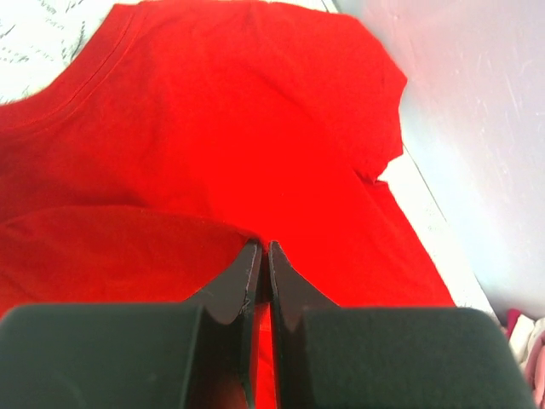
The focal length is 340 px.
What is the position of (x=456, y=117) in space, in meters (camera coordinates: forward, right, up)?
(0.380, 0.218, 0.104)

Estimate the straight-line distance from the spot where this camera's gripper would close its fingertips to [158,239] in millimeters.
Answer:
108

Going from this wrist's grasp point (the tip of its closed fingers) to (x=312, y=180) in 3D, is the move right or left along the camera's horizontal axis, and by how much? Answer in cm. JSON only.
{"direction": "right", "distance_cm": 4.9}

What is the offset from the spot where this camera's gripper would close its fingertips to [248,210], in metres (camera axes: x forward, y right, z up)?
(0.149, -0.014, 0.016)

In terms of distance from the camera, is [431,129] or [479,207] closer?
[431,129]

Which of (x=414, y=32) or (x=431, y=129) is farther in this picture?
(x=431, y=129)

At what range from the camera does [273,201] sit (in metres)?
0.312

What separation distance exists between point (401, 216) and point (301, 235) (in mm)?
159

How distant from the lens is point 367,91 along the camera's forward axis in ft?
1.208

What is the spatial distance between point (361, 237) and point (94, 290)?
0.274m

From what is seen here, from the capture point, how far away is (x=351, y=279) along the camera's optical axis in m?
0.374

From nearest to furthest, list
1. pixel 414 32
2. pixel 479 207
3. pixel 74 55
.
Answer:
1. pixel 74 55
2. pixel 414 32
3. pixel 479 207

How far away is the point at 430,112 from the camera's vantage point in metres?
0.395

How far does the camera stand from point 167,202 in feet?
0.847

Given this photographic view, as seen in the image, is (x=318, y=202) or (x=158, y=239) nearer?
(x=158, y=239)

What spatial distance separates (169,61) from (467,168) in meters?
0.374

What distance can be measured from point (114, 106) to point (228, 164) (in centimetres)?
9.7

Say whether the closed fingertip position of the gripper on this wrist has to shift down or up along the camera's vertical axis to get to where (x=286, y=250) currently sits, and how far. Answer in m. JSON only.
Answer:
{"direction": "down", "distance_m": 0.024}

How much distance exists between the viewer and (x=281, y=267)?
0.352 ft

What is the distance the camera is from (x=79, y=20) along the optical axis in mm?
222

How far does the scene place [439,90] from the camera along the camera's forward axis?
1.209ft

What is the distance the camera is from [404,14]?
1.089 feet

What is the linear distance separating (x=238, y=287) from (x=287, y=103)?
25.9 centimetres

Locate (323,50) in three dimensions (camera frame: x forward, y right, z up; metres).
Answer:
(0.333, 0.057, 0.157)

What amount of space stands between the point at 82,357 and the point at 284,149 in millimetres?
296

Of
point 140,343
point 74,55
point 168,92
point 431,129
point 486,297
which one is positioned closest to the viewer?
point 140,343

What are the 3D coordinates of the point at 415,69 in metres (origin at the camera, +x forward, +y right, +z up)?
(0.367, 0.166, 0.153)
